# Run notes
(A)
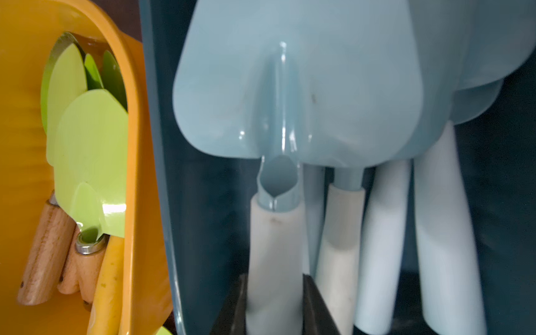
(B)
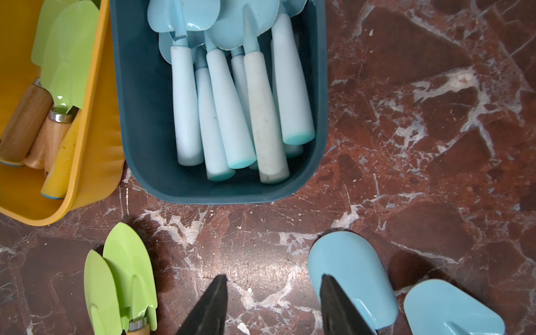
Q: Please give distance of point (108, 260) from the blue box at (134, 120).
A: 18 cm
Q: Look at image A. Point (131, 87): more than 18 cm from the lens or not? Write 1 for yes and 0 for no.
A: 0
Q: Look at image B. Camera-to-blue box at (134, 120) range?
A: 19 cm
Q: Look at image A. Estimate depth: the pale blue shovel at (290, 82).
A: 6 cm
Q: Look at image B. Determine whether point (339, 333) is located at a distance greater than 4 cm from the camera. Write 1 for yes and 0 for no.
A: 1
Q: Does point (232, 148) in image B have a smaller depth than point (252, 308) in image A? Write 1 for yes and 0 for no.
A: 0
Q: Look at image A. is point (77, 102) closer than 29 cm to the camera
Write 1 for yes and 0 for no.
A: 1
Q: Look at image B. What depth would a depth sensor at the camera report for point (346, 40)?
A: 20 cm
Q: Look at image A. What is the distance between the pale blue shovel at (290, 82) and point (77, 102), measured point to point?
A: 16 cm
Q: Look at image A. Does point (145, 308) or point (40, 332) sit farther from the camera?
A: point (40, 332)
